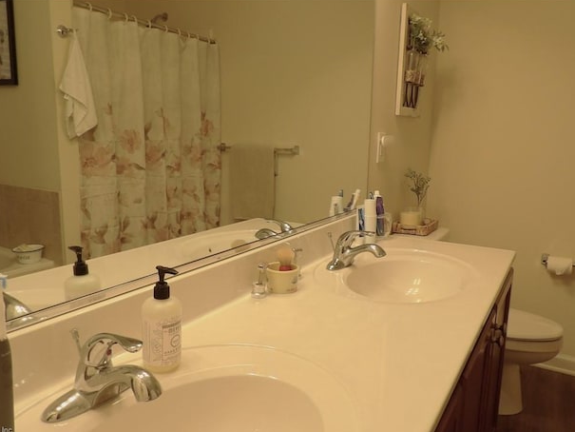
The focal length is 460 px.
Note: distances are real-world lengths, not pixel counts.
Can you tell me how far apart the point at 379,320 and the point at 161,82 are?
757 millimetres

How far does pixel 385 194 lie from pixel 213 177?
1.15 m

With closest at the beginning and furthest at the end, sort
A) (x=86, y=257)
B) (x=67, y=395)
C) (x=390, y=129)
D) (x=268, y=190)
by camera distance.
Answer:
(x=67, y=395) → (x=86, y=257) → (x=268, y=190) → (x=390, y=129)

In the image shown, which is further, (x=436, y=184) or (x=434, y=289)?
(x=436, y=184)

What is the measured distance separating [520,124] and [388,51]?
1.00m

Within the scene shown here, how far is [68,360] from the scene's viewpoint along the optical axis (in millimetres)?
764

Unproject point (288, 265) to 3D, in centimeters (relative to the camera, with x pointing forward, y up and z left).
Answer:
(128, -14, 0)

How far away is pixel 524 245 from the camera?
2.58 m

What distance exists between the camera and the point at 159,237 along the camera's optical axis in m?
1.07

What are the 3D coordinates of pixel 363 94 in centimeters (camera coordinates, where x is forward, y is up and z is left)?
(185, 49, -31)

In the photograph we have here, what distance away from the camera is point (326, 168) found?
1727 mm

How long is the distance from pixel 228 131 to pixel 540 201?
196cm

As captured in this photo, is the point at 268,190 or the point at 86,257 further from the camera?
the point at 268,190

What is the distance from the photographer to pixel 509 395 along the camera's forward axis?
2.20 meters

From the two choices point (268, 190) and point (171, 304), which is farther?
point (268, 190)

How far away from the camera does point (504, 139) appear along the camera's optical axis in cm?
256

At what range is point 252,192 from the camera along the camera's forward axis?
1.39 meters

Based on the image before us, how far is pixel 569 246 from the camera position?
245 centimetres

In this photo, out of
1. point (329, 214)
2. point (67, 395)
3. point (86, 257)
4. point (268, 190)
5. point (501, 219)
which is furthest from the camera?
point (501, 219)

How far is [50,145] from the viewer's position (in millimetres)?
850

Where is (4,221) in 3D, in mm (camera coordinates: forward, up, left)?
(762, -9, 474)

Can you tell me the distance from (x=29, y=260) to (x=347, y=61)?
4.41 feet

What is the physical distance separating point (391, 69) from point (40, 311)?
1743 millimetres
